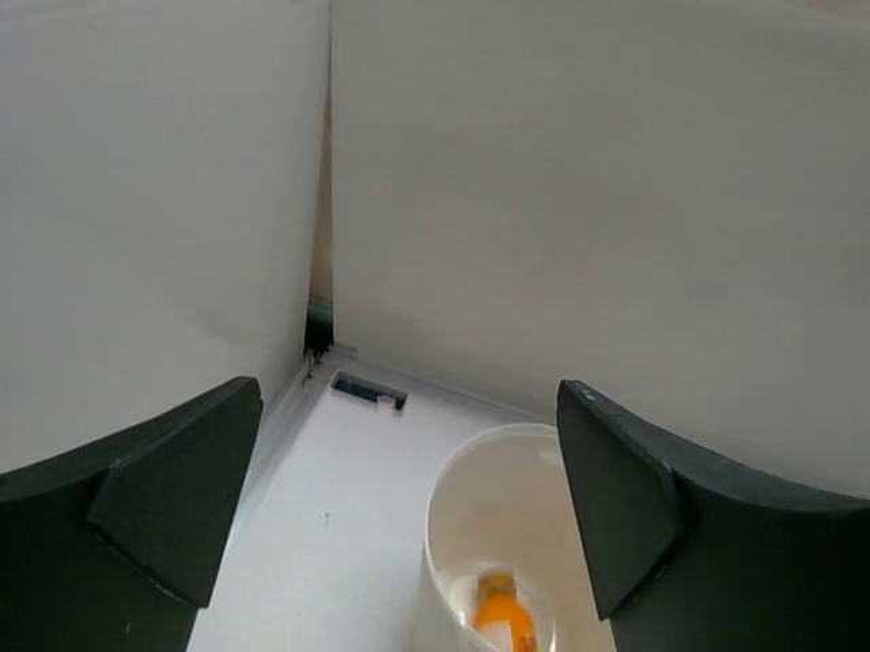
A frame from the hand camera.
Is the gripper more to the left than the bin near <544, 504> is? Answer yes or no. yes
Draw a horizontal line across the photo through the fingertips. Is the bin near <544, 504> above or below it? below
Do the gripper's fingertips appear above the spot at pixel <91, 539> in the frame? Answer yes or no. yes
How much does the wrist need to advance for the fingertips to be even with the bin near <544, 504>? ~115 mm
